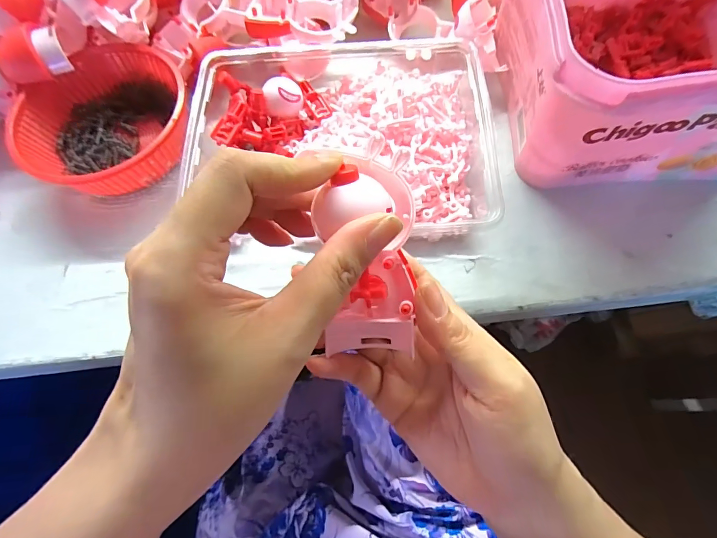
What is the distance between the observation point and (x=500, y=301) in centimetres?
27.3

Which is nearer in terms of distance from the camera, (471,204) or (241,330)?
(241,330)

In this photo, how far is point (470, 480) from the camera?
184 millimetres

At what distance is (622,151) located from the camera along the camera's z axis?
0.861 feet

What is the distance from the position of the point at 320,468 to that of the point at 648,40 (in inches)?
21.04

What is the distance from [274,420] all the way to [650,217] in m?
0.46

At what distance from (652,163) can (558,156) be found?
0.244 ft

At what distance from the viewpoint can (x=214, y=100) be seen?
34.3cm

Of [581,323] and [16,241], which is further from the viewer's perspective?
[581,323]

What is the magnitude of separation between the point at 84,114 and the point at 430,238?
0.32 m

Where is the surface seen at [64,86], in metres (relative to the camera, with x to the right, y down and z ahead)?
(-0.253, -0.157, 0.327)

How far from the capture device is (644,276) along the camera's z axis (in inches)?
10.66

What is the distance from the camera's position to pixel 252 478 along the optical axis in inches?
17.39

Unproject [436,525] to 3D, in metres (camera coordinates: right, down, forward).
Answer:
(0.064, 0.209, 0.311)

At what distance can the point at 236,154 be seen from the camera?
12.4 cm

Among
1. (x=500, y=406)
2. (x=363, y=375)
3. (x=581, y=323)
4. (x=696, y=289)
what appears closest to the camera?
(x=500, y=406)

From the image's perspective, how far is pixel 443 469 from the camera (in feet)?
0.63

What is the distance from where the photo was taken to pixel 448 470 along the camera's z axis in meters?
0.19

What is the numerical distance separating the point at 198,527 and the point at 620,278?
0.48 metres

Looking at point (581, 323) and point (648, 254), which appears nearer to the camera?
point (648, 254)

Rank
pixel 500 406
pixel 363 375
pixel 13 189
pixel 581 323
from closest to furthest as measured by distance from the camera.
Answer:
1. pixel 500 406
2. pixel 363 375
3. pixel 13 189
4. pixel 581 323

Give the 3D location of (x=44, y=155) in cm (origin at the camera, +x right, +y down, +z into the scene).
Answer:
(-25.8, -9.3, 31.2)

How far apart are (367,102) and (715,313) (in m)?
0.31
